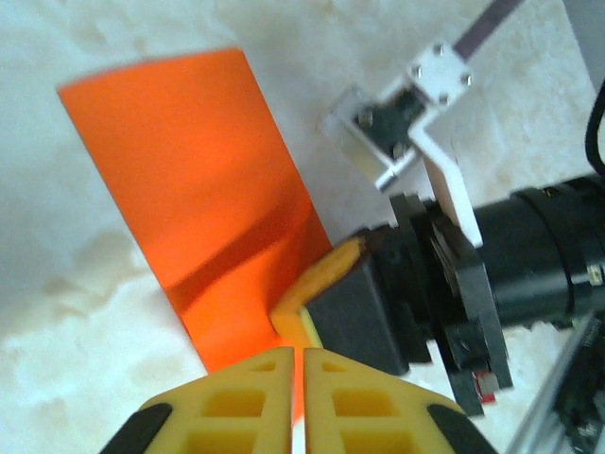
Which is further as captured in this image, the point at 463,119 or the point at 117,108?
the point at 463,119

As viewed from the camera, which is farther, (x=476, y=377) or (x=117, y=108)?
(x=117, y=108)

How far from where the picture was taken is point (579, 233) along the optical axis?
0.14 metres

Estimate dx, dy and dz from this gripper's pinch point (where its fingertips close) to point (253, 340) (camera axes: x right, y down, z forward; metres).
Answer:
(-0.023, 0.023, 0.099)

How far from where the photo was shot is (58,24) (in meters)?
0.17

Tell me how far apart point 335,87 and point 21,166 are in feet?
0.59

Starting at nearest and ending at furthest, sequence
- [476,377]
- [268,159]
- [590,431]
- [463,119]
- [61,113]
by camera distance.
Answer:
[476,377] < [61,113] < [268,159] < [463,119] < [590,431]

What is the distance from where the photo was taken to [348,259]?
173mm

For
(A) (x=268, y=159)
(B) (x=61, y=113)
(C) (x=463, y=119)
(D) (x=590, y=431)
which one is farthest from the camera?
(D) (x=590, y=431)

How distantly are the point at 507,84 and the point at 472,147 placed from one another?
0.331 feet

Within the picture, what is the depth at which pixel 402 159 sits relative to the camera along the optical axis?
141 millimetres

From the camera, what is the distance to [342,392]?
0.233ft

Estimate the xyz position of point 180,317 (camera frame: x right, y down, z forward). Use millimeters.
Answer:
(-55, 41, 176)

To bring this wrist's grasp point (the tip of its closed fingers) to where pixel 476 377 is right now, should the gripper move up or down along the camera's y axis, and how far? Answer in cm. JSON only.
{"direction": "down", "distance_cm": 2.1}

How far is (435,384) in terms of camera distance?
260 mm

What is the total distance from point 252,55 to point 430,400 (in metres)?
0.20

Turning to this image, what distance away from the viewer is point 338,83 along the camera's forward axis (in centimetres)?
24.7

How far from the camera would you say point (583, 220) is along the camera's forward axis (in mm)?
144

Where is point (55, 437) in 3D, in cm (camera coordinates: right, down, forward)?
(-9.6, 8.3, 14.7)

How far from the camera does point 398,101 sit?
0.440 feet

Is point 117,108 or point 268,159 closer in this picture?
point 117,108

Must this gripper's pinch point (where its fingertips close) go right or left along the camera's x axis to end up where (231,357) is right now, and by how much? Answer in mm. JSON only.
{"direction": "left", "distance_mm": 34}

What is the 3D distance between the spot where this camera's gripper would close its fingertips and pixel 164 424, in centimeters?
4.1

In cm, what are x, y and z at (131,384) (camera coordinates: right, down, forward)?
(-7.3, 6.8, 16.3)

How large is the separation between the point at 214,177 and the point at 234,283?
5.6cm

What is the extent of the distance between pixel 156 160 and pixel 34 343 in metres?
0.09

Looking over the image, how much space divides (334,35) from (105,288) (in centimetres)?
21.1
